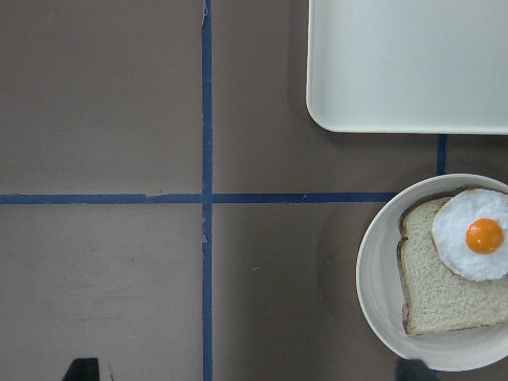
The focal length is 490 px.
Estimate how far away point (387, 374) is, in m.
0.514
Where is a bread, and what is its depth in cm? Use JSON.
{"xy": [444, 301], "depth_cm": 48.7}
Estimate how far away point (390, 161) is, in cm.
49.7
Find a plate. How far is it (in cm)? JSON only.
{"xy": [467, 349], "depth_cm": 49.5}
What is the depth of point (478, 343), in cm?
49.5
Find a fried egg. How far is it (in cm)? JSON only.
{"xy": [479, 230], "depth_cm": 47.1}
